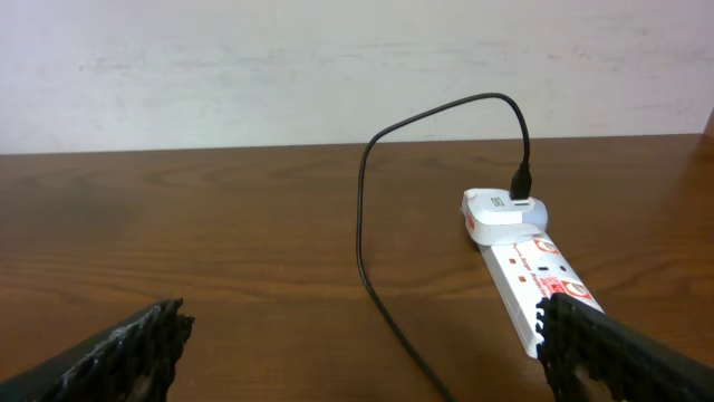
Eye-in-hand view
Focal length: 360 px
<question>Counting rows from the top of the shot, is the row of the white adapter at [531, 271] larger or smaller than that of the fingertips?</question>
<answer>smaller</answer>
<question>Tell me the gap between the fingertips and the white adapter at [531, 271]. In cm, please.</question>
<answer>25.1 cm</answer>
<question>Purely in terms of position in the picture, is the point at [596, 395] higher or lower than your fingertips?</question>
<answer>lower</answer>
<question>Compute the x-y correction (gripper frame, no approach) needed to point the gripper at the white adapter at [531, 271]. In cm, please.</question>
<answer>right: 14.6 cm / down: 10.7 cm</answer>
